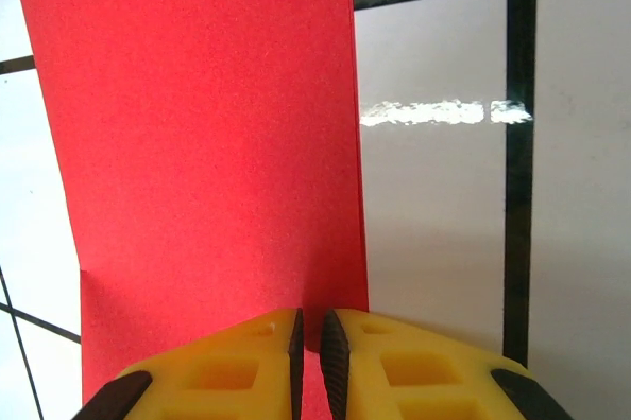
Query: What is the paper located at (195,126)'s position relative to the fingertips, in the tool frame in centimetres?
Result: left by 2.9; up by 3.9; forward by 2.4
